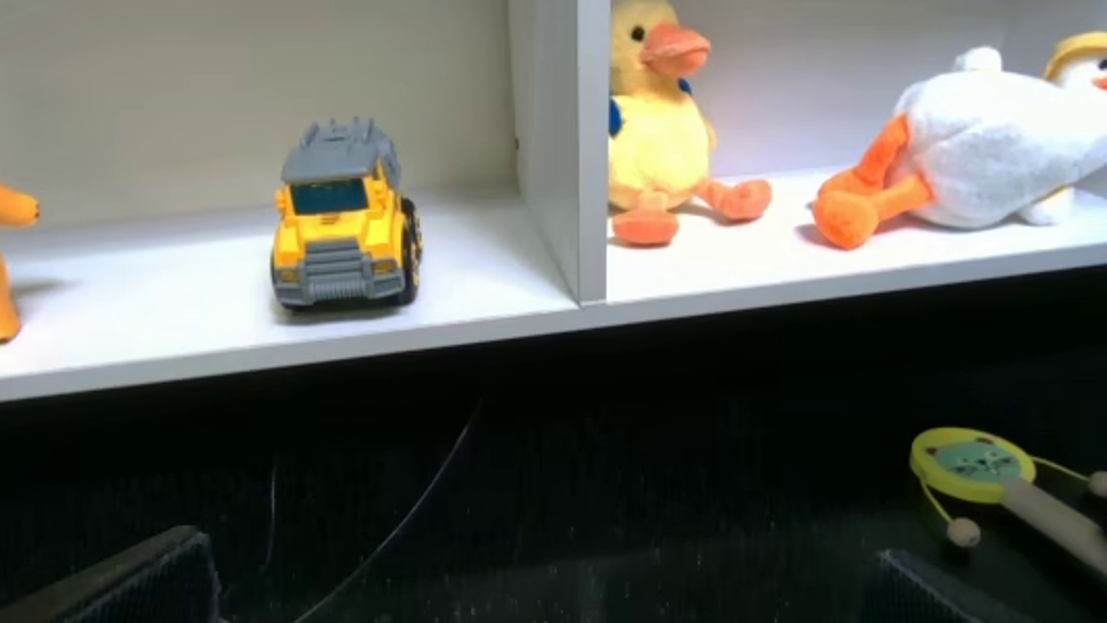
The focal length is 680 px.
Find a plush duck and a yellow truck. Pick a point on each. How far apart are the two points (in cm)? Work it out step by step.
Plush duck: at (997, 136), depth ≈ 31.0 cm
Yellow truck: at (345, 256), depth ≈ 29.1 cm
Offset across the image ≈ 30.4 cm
Depth offset = 31.0 − 29.1 = 1.9 cm
Straight-line distance = √(offset across the image² + depth offset²) = √(30.4² + 1.9²) = 30.5 cm
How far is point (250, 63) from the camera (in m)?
0.404
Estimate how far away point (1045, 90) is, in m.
0.317
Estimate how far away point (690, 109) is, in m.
0.358
